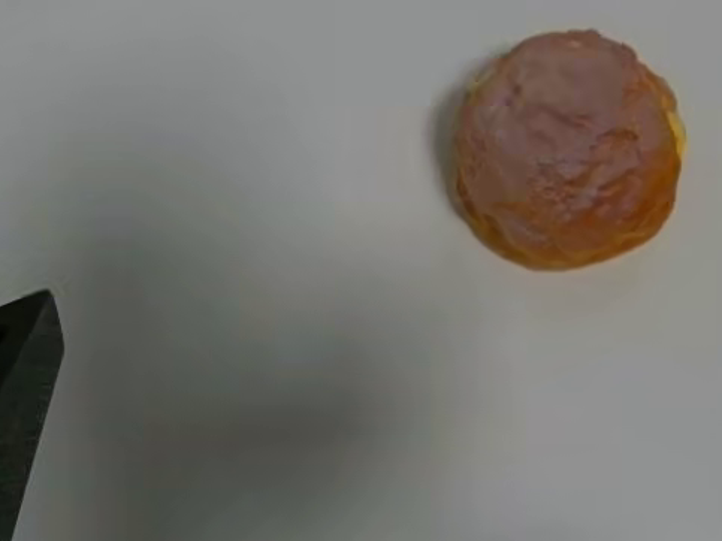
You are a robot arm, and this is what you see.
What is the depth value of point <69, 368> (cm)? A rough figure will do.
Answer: about 34cm
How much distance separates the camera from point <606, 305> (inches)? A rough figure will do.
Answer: about 13in
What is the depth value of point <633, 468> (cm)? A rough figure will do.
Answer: about 32cm
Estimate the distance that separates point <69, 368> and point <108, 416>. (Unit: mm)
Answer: about 23mm
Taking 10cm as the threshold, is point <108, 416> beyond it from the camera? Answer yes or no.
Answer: yes
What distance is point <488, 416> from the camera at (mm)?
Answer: about 328mm
